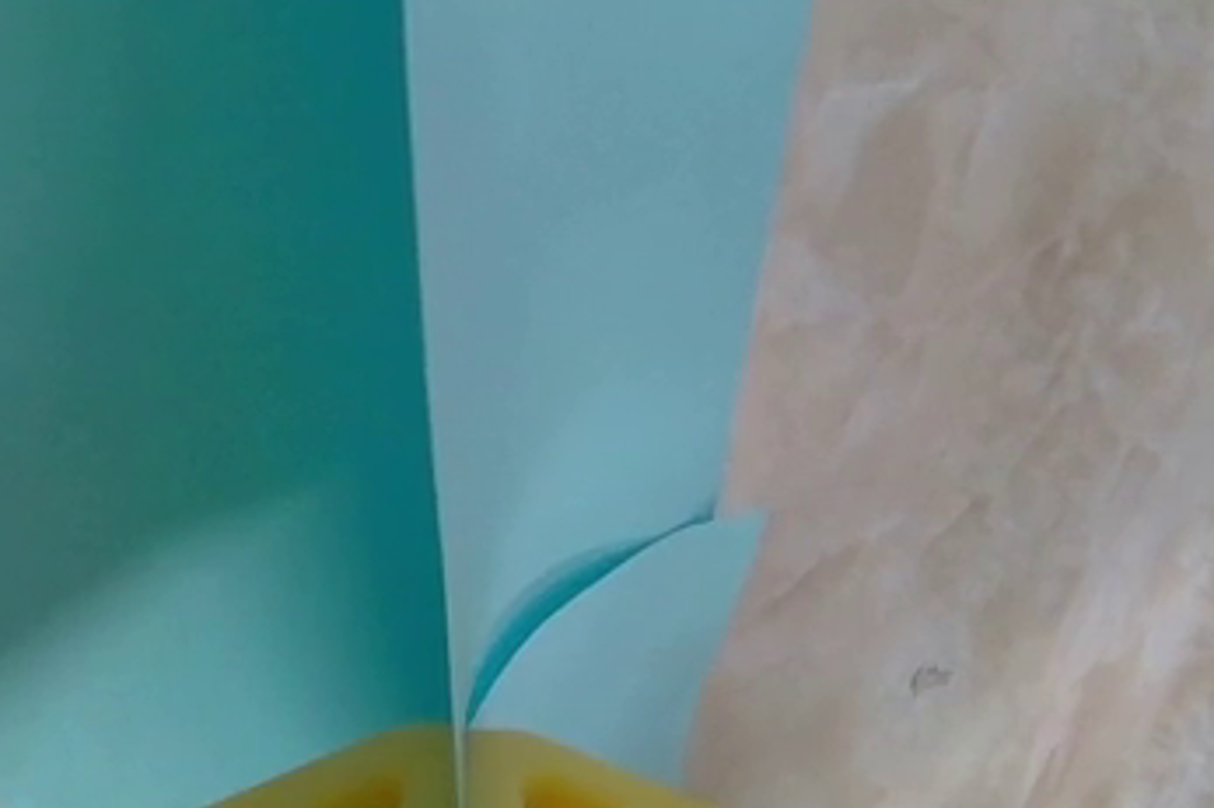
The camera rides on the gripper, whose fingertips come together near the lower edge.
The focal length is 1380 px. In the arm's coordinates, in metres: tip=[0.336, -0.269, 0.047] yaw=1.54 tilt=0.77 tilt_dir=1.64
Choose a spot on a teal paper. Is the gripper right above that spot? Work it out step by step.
Teal paper: pixel (183, 117)
Spot straight below the gripper: (226, 619)
Error right in the picture ≈ 0.000 m
Error up in the picture ≈ 0.042 m
Picture right, in the arm's axes = (cos(yaw), sin(yaw)) = (cos(1.54), sin(1.54)) = (0.031, 1.000)
Picture up, in the arm's axes = (-sin(yaw), cos(yaw)) = (-1.000, 0.031)
Move = error right · picture right + error up · picture up = 0.000 · (0.031, 1.000) + 0.042 · (-1.000, 0.031) = (-0.042, 0.001) m
Goal = tip + move = (0.336, -0.269) + (-0.042, 0.001) = (0.294, -0.268) m
Distance to move = √((-0.042)² + 0.001²) = 0.042 m
Lined up (within 0.02 m)? 0.042 ≥ 0.02, so no
